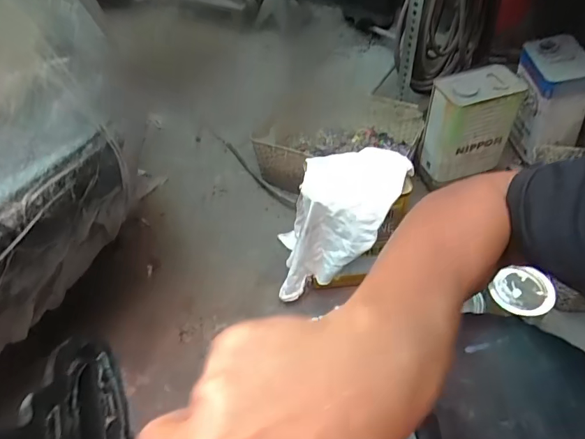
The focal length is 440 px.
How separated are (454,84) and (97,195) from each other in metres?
0.644

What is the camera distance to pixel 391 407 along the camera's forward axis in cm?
18.1

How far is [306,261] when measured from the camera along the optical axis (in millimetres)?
764

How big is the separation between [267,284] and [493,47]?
0.837 meters

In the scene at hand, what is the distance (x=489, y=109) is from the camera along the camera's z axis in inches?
31.42

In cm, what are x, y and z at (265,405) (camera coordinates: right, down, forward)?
(-1.1, 7.4, 17.2)

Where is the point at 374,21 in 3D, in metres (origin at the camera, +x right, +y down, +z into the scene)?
(0.237, -0.573, 1.262)

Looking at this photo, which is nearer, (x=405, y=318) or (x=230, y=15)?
(x=405, y=318)

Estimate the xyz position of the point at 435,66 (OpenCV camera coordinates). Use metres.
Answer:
(0.351, -0.375, 1.071)

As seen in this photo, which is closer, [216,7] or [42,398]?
[42,398]

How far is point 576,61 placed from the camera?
2.644 feet

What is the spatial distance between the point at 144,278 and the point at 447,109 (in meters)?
0.670

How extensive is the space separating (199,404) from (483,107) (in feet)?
2.542

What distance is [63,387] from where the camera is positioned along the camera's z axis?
27.2cm

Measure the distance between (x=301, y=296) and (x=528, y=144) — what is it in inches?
23.27

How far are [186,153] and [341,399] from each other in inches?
43.59

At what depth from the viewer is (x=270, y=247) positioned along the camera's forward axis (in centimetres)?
92.6

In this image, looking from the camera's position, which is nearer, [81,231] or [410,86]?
[81,231]

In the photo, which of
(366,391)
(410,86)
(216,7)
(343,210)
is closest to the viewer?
(366,391)

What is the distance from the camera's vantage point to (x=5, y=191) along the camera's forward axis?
1.329ft

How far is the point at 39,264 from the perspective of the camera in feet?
1.550

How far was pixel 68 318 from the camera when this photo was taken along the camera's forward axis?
844 mm

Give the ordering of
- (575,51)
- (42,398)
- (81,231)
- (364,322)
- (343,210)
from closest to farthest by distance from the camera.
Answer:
1. (364,322)
2. (42,398)
3. (81,231)
4. (343,210)
5. (575,51)
